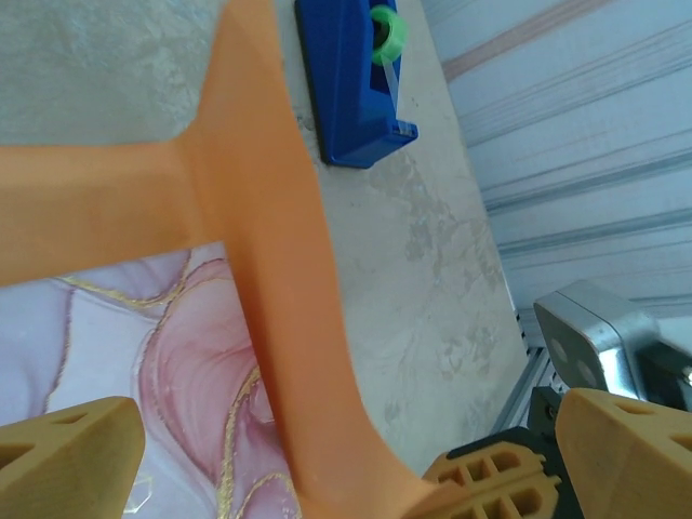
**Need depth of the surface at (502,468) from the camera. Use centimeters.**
18 centimeters

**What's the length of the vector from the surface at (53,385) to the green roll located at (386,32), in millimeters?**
325 millimeters

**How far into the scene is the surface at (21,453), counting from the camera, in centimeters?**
7 centimeters

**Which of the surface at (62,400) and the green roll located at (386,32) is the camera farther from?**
the green roll located at (386,32)

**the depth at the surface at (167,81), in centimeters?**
27 centimeters

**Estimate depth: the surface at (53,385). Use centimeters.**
14 centimeters

